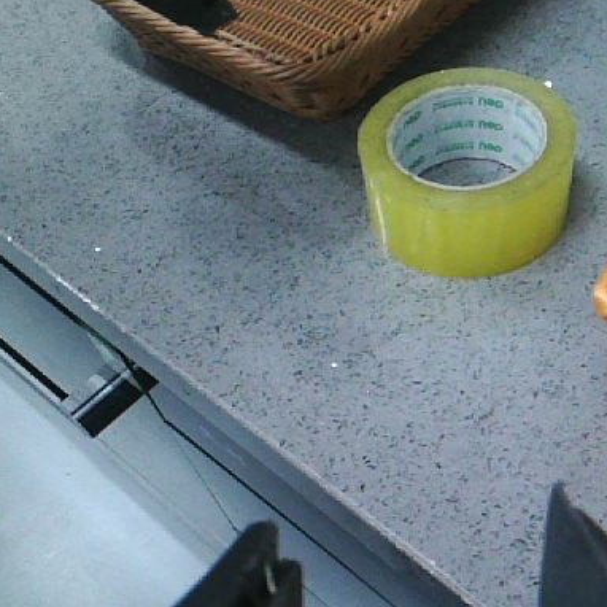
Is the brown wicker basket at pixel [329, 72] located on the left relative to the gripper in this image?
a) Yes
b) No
a
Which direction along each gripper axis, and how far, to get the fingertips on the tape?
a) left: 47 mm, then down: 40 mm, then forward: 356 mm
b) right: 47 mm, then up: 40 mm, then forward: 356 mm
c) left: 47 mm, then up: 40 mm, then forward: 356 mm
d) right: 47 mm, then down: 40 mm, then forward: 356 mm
b
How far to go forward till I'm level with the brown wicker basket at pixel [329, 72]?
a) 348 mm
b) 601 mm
a
